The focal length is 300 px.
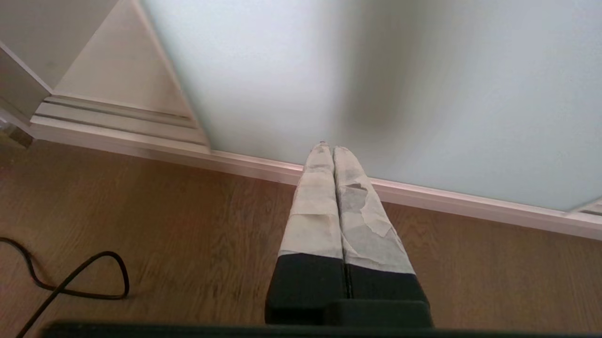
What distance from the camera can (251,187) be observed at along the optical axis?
72.3 centimetres

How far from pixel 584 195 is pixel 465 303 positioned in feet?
1.008

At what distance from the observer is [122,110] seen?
727 millimetres

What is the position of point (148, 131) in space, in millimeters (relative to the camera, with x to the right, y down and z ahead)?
(-361, -93, 704)

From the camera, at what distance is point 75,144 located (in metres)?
0.750

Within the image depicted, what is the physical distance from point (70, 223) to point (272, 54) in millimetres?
611

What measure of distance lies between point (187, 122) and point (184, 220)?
230 mm

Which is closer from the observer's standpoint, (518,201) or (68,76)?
(518,201)

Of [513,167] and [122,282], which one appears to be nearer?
[513,167]

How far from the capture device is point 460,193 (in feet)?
2.105

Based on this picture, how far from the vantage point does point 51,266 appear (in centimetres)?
63.0

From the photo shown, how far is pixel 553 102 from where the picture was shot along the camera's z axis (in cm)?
38.8

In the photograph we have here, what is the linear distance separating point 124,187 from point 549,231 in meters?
1.004

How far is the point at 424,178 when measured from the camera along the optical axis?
2.008 feet

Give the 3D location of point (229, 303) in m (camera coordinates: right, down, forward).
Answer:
(-0.150, 0.269, 0.614)

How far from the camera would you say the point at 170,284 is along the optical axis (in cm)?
62.4

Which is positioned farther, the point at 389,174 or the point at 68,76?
the point at 68,76

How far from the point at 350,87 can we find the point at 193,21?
22.5 cm

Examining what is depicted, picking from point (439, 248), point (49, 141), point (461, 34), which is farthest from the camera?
point (49, 141)

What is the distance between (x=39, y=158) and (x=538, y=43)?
3.266ft

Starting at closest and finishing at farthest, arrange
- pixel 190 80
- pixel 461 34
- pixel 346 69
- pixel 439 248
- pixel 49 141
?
pixel 461 34 < pixel 346 69 < pixel 190 80 < pixel 439 248 < pixel 49 141

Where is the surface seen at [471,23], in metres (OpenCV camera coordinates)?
(0.176, -0.155, 0.314)

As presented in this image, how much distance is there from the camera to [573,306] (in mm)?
643
